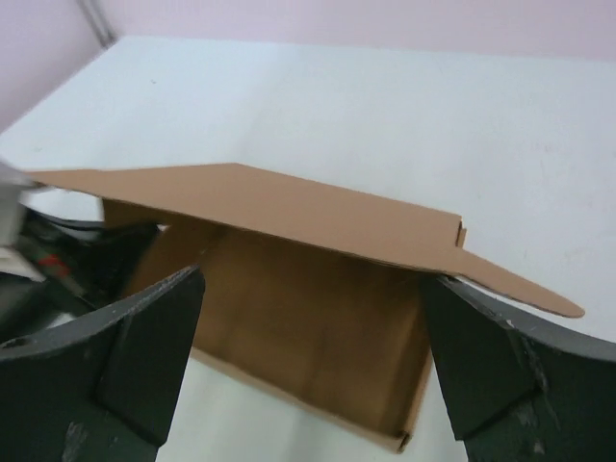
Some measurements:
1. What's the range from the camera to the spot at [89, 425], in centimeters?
Approx. 7.8 cm
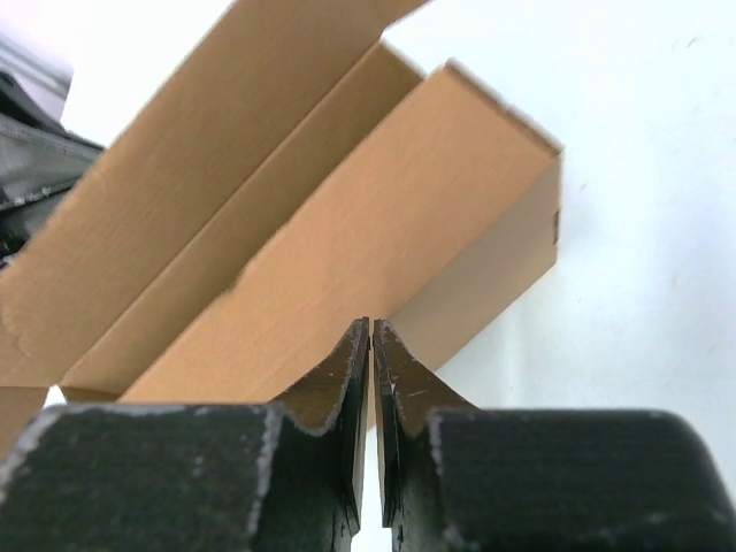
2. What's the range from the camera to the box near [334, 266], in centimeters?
Approx. 18.3 cm
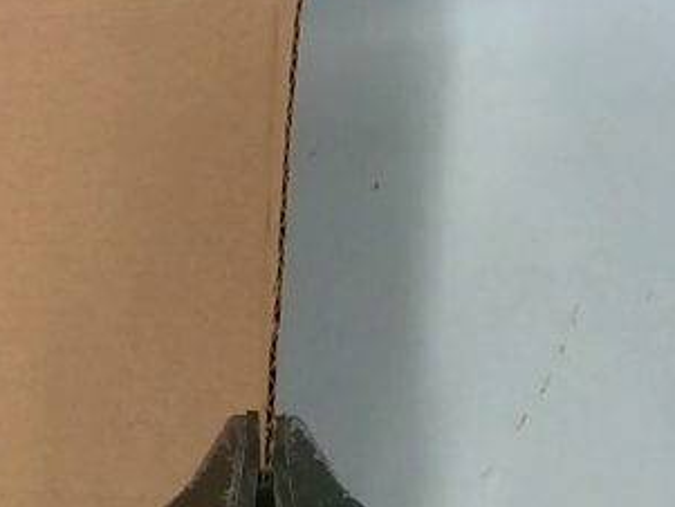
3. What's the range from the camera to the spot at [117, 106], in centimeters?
Approx. 20.3 cm
